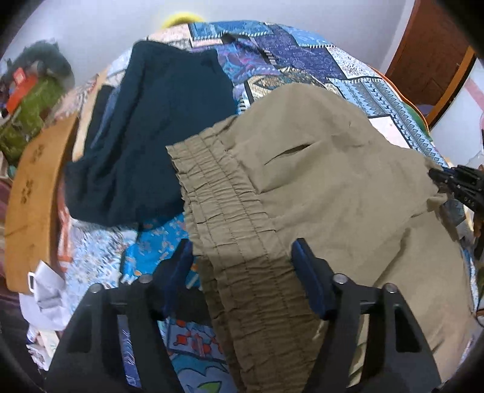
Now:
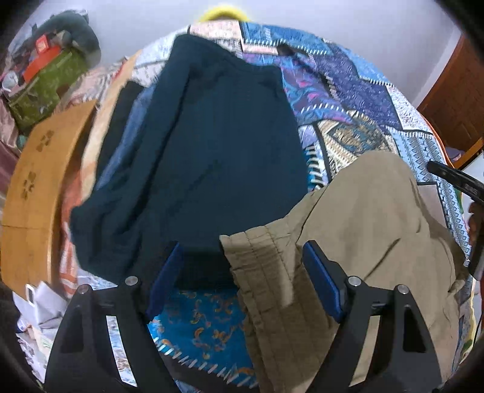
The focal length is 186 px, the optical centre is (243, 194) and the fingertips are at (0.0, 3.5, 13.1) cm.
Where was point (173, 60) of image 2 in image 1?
[131, 60]
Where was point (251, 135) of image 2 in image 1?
[194, 98]
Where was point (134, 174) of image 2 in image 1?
[110, 136]
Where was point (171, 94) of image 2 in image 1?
[132, 82]
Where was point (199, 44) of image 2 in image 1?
[150, 46]
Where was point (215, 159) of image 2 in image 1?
[167, 118]
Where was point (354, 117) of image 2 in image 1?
[285, 71]
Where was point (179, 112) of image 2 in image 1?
[139, 93]
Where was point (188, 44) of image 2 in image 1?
[143, 47]
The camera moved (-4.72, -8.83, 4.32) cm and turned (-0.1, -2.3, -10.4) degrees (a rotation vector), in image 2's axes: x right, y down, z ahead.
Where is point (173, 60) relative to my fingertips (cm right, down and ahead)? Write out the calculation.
Same point in image 1: (131, 60)
Lens distortion: too large to triangulate
Depth by eye ≈ 17.0 cm
Right of the camera ≈ -8.5 cm
Down from the camera ≈ -16.3 cm
Offset = (right, down, depth) - fingertips = (-8.5, -16.3, 17.0) - (0.0, 3.5, 13.1) = (-8.5, -19.8, 3.9) cm
Is that point where the fingertips would close? no
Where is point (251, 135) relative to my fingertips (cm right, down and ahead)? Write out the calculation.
Same point in image 1: (194, 98)
Lens distortion: too large to triangulate
Depth by eye ≈ 20.5 cm
Right of the camera ≈ 1.0 cm
Down from the camera ≈ -6.8 cm
Offset = (right, down, depth) - fingertips = (1.0, -6.8, 20.5) - (0.0, 3.5, 13.1) = (1.0, -10.3, 7.4) cm
Is that point where the fingertips would close? no
